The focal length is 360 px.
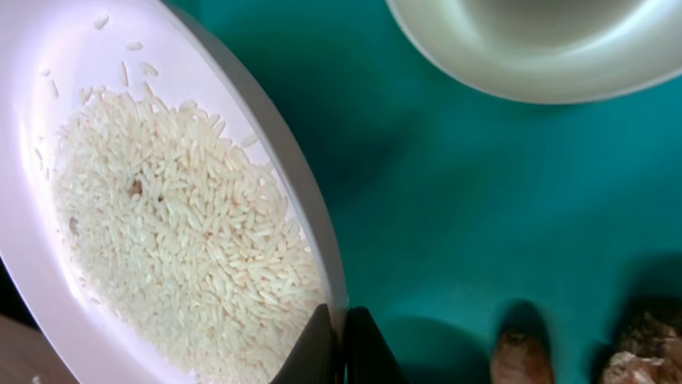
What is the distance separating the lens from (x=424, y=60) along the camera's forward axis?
16.5cm

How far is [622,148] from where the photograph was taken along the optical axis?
14.2 cm

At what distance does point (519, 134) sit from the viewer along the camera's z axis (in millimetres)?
156

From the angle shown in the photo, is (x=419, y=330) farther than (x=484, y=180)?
Yes

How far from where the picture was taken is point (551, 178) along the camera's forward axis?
0.155 meters

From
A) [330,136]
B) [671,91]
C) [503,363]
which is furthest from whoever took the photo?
[330,136]

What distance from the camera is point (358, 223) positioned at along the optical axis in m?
0.192

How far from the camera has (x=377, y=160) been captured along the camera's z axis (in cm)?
18.2

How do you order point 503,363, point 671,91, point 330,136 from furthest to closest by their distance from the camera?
point 330,136 > point 503,363 > point 671,91

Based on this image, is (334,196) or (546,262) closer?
(546,262)

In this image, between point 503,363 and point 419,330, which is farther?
point 419,330

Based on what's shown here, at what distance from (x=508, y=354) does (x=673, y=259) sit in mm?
76

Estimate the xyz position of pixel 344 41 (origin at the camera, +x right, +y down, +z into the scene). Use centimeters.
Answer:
(0.2, -7.4, 17.9)

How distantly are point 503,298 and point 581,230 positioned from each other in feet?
0.153

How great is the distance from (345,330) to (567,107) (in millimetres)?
128

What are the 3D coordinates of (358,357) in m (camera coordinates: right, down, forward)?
(0.003, 0.030, 0.066)

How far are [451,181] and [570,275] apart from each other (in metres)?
0.067

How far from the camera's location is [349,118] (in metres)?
0.183

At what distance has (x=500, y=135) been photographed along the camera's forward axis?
0.159 metres

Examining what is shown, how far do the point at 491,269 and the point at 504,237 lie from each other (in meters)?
0.017

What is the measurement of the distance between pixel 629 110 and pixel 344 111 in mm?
119

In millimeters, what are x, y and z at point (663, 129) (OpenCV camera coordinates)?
(122, -24, 135)

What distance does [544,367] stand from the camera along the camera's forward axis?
15.1 centimetres
